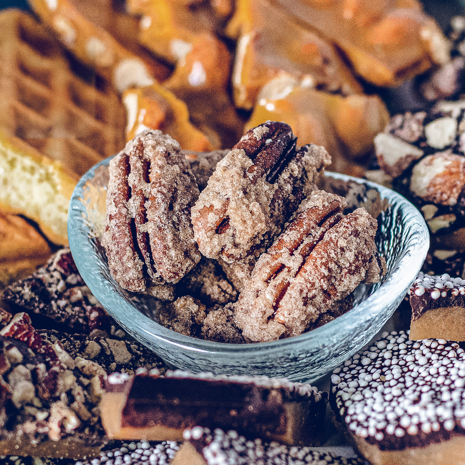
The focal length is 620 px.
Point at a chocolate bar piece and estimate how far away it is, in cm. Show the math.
Pixel: (212, 406)
Opposite edges: (100, 404), (323, 411)
Size in the image = √((323 − 100)² + (411 − 404)²) = 223 px
Physical size ≈ 4.2 cm
Distance from the camera = focal length × physical size / size in the image = 620 × 4.2 / 223 = 11.7 cm
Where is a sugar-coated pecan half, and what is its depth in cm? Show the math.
Pixel: (150, 212)
Opposite edges: (144, 289), (153, 130)
Size in the image = √((153 − 144)² + (289 − 130)²) = 159 px
Physical size ≈ 3.3 cm
Distance from the camera = focal length × physical size / size in the image = 620 × 3.3 / 159 = 12.9 cm
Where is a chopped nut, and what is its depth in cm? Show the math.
Pixel: (395, 154)
Opposite edges: (374, 142), (410, 163)
Size in the image = √((410 − 374)² + (163 − 142)²) = 42 px
Physical size ≈ 1.1 cm
Distance from the camera = focal length × physical size / size in the image = 620 × 1.1 / 42 = 16.2 cm
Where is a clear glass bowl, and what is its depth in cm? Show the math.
Pixel: (269, 355)
Opposite edges: (84, 280), (400, 302)
Size in the image = √((400 − 84)² + (302 − 280)²) = 317 px
Physical size ≈ 6.6 cm
Distance from the camera = focal length × physical size / size in the image = 620 × 6.6 / 317 = 12.9 cm
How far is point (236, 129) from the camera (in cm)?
19.9
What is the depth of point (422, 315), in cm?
13.9
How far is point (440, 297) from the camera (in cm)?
13.8
